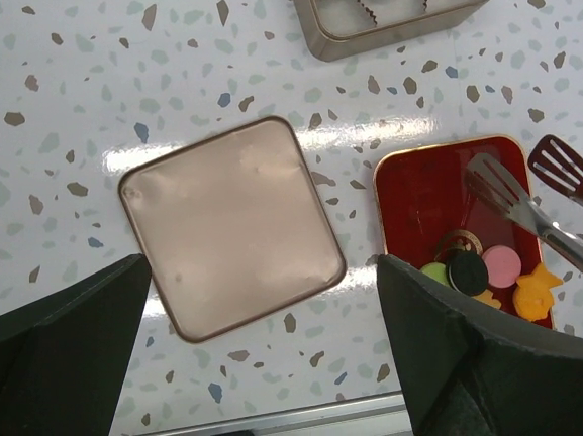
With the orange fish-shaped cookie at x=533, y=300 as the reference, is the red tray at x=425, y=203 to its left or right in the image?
left
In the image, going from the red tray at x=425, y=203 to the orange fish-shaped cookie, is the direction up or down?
down
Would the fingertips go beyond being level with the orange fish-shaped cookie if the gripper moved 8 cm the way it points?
No.
